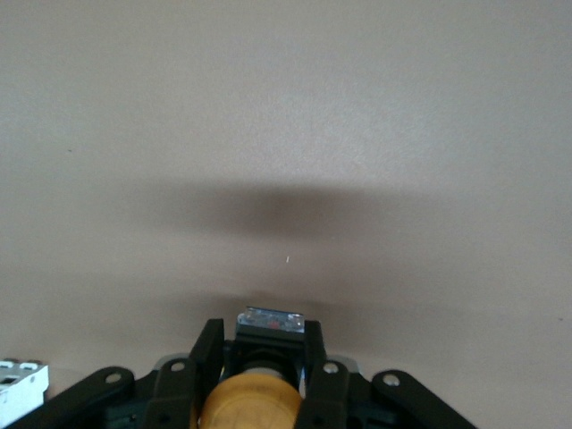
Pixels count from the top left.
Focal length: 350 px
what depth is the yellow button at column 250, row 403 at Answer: 11.3 cm or so.
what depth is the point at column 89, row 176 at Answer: 21.7 cm or so.
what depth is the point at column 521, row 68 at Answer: 19.3 cm or so.
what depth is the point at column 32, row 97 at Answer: 21.3 cm or so.
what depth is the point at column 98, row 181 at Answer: 21.7 cm or so.
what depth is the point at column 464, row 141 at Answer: 20.0 cm or so.
